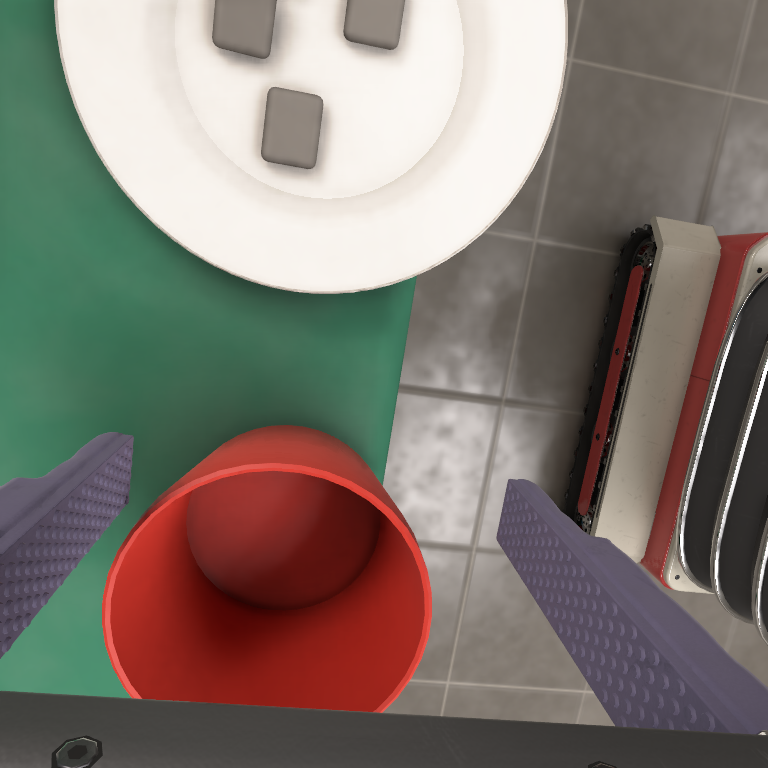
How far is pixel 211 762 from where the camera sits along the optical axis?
0.202ft

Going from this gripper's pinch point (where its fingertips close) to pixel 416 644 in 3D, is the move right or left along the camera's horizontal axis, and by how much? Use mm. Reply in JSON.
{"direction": "right", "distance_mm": 32}

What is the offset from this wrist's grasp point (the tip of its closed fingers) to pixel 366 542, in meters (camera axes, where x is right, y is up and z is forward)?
(0.013, -0.038, 0.072)

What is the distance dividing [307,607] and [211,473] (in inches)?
4.86

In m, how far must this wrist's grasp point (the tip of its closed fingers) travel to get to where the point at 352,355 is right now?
0.08

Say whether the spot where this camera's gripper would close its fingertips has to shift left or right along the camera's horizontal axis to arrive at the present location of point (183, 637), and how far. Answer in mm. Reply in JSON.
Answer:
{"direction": "left", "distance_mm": 60}

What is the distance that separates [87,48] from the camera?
0.21m

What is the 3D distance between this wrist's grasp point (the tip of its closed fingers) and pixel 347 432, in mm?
66

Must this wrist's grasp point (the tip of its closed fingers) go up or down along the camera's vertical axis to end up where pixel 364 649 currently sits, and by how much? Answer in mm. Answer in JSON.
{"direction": "down", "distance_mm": 72}

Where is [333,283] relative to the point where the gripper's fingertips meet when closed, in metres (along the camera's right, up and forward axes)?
(0.000, 0.078, 0.033)

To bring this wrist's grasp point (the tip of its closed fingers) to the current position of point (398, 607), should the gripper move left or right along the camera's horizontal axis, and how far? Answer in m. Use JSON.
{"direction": "right", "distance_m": 0.027}

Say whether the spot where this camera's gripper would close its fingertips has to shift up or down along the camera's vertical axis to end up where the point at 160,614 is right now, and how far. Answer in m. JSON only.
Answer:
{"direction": "down", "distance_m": 0.053}

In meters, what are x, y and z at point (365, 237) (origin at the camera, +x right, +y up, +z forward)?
(-0.007, 0.059, 0.237)

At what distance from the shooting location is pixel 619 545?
3.307 feet

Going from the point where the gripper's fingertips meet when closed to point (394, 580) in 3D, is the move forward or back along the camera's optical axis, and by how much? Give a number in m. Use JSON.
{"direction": "forward", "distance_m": 0.041}

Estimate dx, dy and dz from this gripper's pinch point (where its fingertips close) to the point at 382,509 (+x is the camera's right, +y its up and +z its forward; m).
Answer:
(0.020, -0.005, -0.011)

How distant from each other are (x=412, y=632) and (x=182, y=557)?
10.9cm

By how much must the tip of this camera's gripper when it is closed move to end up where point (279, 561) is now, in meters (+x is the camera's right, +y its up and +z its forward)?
(-0.028, -0.046, 0.069)

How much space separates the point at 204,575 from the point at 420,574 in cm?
12.0

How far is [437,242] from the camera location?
0.783 ft
